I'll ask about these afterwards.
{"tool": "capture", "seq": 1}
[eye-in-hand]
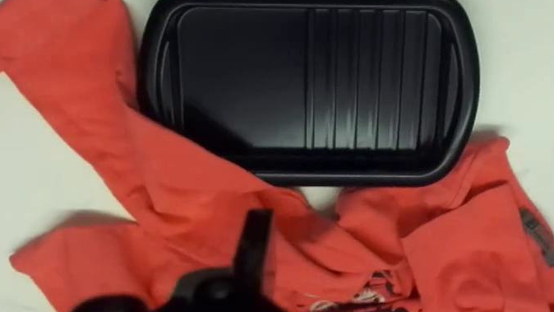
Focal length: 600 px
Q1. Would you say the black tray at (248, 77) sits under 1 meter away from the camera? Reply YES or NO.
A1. YES.

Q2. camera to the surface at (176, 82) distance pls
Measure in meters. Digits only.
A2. 0.475

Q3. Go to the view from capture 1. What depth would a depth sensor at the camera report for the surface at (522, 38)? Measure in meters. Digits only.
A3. 0.463

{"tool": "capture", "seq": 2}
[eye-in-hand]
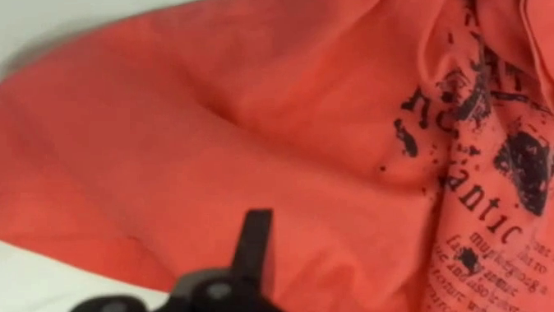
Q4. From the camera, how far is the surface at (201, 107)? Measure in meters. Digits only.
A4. 0.250

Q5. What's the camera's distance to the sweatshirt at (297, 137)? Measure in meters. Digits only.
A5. 0.271

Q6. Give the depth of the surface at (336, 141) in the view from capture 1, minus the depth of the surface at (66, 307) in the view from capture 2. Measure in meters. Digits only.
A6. 0.208

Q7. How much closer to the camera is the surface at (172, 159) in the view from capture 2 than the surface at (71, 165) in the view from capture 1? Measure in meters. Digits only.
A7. 0.277

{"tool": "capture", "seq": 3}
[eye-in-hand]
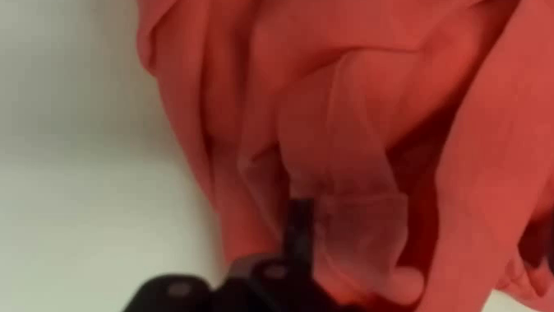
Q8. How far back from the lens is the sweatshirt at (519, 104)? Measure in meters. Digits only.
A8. 0.217

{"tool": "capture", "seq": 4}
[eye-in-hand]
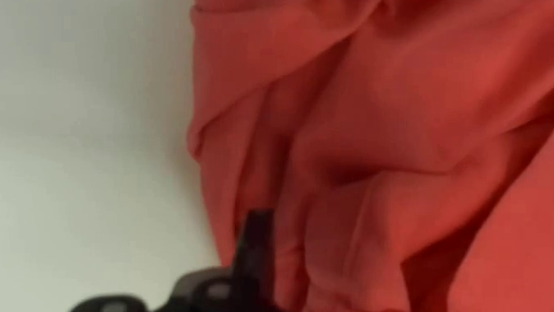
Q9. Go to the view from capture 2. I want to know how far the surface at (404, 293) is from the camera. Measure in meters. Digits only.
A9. 0.293

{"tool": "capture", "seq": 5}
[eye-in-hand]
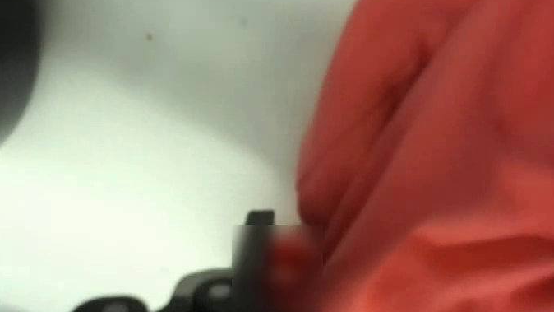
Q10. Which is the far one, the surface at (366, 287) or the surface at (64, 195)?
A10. surface at (64, 195)

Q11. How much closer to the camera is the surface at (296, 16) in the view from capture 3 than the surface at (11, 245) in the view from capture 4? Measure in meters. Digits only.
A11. 0.041

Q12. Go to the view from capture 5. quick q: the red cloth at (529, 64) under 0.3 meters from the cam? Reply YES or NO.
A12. YES.

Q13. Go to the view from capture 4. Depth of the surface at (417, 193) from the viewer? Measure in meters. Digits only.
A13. 0.202

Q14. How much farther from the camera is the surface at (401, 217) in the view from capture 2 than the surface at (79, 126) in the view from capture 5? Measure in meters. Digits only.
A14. 0.085

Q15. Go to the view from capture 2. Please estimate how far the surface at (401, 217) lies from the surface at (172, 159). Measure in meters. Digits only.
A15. 0.106

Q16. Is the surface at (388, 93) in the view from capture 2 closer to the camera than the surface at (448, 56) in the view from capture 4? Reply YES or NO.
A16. NO.

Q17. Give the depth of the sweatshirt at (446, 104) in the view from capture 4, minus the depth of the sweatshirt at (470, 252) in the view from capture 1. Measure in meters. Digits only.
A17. -0.298

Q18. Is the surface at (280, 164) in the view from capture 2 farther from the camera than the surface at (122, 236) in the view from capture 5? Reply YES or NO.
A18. YES.

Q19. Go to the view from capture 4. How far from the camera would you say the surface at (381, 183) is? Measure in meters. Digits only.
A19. 0.194

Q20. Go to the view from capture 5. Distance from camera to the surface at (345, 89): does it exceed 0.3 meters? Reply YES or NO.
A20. NO.

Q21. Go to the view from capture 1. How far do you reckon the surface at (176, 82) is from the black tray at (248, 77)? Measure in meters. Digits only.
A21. 0.056

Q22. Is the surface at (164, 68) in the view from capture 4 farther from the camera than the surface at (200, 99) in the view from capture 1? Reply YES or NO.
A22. NO.

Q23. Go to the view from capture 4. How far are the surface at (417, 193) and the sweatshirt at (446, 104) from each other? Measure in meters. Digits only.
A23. 0.032

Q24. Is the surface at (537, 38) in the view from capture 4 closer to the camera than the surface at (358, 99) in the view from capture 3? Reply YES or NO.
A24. NO.

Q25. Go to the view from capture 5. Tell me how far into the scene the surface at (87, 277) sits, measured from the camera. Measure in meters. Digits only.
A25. 0.216

